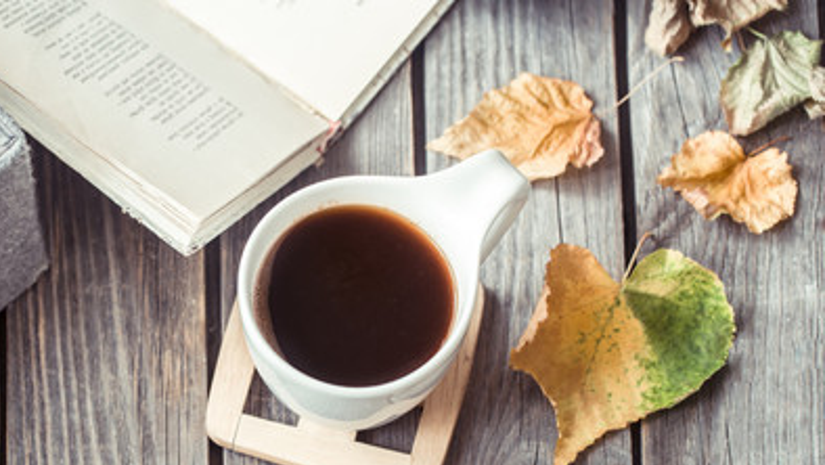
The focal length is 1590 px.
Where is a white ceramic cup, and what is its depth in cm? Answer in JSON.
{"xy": [444, 220], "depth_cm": 55.6}
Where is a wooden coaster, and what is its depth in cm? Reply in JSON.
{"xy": [331, 440], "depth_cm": 60.9}
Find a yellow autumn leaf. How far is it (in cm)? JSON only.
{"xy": [622, 342], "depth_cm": 60.9}
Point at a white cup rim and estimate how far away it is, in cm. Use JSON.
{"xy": [313, 382], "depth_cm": 53.8}
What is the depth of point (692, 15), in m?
0.652
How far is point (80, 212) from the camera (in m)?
0.655
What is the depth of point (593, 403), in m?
0.608
